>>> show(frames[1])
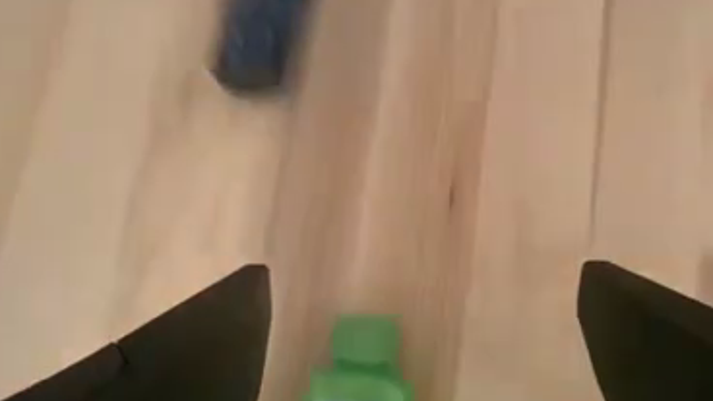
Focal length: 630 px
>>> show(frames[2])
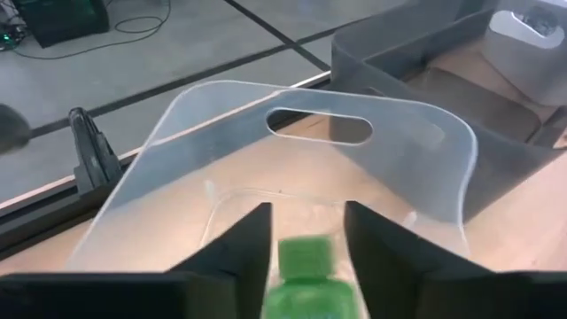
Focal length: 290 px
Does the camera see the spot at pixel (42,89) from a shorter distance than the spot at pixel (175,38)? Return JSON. {"result": true}
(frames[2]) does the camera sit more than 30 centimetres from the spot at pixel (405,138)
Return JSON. {"result": false}
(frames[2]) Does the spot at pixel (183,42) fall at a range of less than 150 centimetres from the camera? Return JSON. {"result": false}
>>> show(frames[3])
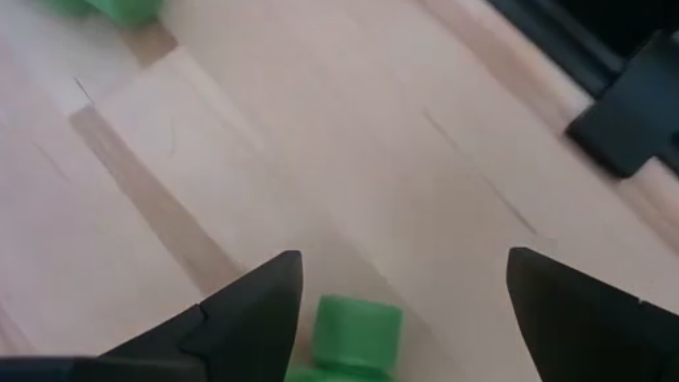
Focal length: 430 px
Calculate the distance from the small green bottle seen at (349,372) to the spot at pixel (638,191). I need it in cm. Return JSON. {"result_cm": 11.6}
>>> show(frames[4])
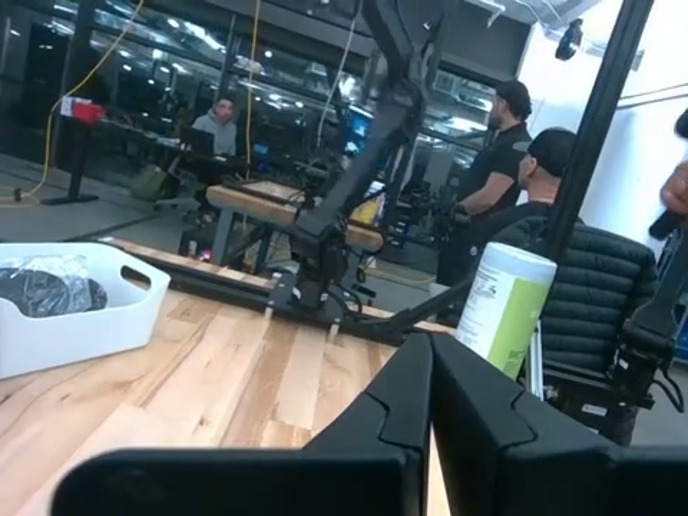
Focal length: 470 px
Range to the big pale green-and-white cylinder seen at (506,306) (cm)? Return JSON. {"result_cm": 62.4}
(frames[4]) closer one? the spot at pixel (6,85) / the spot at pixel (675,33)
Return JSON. {"result": "spot at pixel (675,33)"}
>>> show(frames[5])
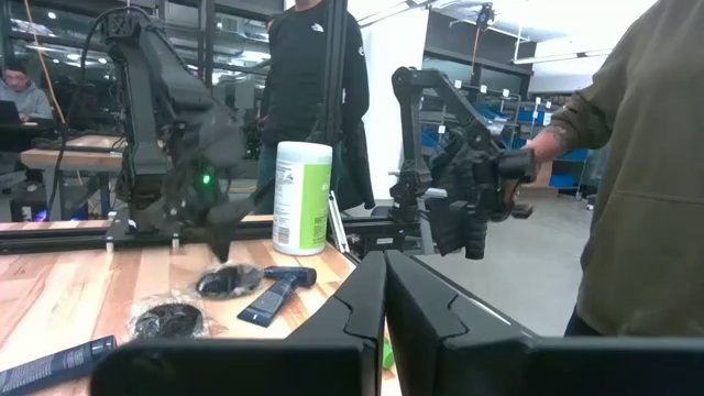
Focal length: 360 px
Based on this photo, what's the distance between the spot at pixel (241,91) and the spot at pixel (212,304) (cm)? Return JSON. {"result_cm": 351.2}
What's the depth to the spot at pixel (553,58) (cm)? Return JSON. {"result_cm": 465.6}
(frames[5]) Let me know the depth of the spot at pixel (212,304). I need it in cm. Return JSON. {"result_cm": 50.3}
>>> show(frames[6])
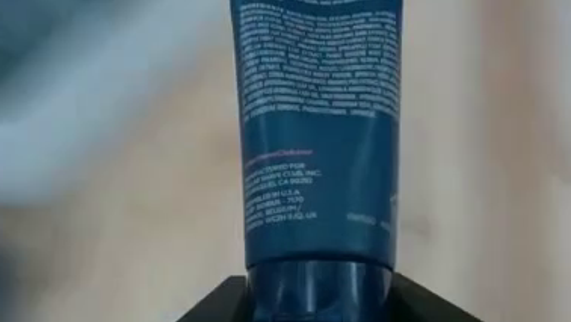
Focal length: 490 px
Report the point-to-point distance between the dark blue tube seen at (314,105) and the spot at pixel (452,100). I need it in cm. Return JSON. {"result_cm": 15.2}
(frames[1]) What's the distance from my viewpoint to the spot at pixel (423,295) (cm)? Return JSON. {"result_cm": 23.4}
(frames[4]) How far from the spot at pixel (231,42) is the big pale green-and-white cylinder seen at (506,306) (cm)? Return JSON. {"result_cm": 416.5}
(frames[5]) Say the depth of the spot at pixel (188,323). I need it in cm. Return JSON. {"result_cm": 44.3}
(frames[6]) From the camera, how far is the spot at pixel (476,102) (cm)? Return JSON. {"result_cm": 23.3}
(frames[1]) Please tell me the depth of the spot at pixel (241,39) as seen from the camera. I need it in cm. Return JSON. {"result_cm": 23.9}
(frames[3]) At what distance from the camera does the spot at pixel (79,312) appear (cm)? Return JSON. {"result_cm": 13.0}
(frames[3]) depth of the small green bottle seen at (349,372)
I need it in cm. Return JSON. {"result_cm": 11.3}
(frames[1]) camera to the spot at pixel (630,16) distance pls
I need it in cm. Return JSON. {"result_cm": 25.7}
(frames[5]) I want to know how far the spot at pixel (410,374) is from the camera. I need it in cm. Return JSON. {"result_cm": 7.9}
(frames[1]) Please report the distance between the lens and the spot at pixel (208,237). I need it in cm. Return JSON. {"result_cm": 24.0}
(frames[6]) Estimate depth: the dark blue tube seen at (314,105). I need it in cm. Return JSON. {"result_cm": 10.2}
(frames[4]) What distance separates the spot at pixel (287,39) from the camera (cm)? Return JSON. {"result_cm": 414.0}
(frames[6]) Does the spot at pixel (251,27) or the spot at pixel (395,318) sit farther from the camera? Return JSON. {"result": "spot at pixel (251,27)"}
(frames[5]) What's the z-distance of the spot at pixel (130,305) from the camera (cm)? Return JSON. {"result_cm": 48.2}
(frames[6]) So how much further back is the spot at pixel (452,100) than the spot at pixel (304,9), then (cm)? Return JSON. {"result_cm": 12.6}
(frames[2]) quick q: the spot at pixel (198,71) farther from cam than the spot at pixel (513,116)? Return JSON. {"result": true}
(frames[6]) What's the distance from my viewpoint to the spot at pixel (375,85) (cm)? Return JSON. {"result_cm": 10.2}
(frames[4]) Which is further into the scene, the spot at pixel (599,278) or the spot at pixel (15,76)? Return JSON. {"result": "spot at pixel (15,76)"}
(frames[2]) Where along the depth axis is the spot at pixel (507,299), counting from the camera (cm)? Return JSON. {"result_cm": 3.9}
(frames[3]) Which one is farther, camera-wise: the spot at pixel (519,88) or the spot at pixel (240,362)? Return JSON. {"result": "spot at pixel (519,88)"}
